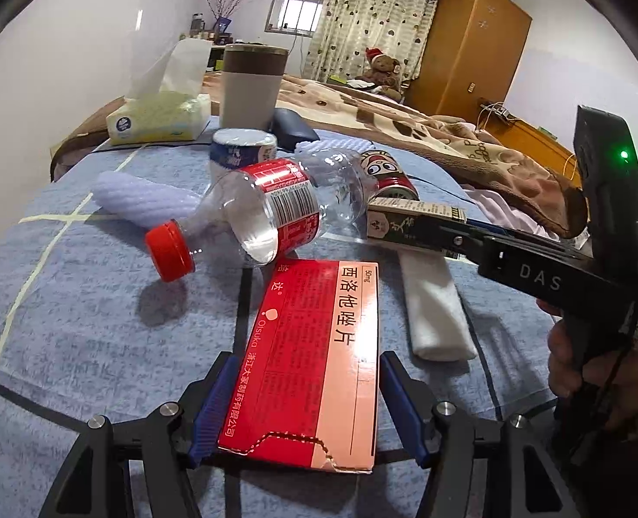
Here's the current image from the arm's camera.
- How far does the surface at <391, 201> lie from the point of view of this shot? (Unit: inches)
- Roughly 7.5 inches.
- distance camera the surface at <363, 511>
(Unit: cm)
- Roughly 7.4 centimeters.
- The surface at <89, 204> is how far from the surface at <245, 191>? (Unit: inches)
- Roughly 6.7 inches.
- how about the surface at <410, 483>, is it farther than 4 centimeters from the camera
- Yes.
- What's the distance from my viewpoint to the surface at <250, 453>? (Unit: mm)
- Roughly 74 millimeters.
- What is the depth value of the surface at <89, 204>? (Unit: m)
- Roughly 0.168 meters.
